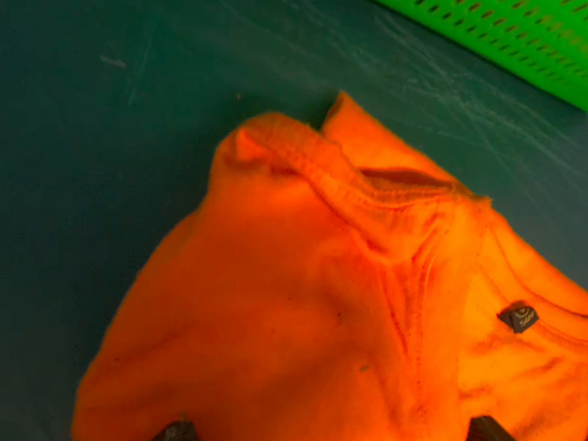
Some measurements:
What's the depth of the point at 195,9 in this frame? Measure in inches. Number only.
4.9
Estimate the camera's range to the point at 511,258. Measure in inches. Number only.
6.2
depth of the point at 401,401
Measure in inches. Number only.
4.6
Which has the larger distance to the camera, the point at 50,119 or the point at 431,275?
point at 431,275
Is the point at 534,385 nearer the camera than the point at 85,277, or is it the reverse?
point at 85,277
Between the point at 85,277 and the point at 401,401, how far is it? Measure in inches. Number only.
4.4
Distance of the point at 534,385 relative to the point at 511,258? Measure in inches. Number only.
2.7
